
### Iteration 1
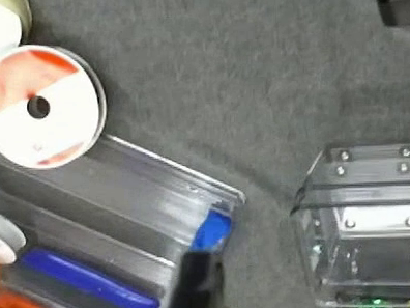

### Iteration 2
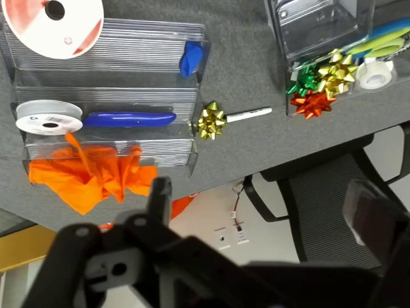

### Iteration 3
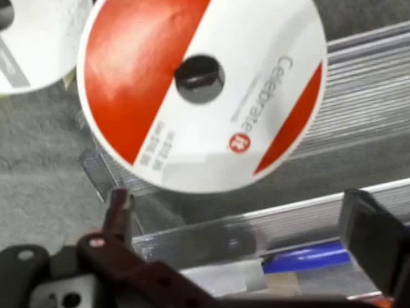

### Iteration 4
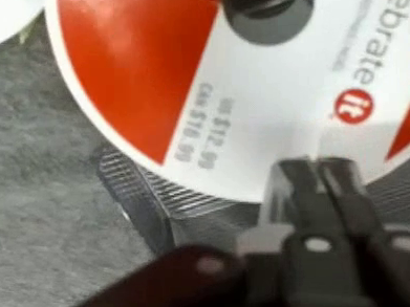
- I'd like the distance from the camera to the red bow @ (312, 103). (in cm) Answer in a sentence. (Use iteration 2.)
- The red bow @ (312, 103) is at a depth of 53.3 cm.
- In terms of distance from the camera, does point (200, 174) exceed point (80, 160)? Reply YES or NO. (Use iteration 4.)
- NO
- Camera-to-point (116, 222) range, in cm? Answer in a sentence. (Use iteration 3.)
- Measured from the camera, point (116, 222) is 12.7 cm away.
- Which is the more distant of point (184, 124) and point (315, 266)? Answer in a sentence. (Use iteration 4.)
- Looking at point (184, 124) and point (315, 266), the one further back is point (184, 124).
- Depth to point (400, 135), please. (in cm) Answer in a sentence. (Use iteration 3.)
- The estimated depth of point (400, 135) from the camera is 27.9 cm.
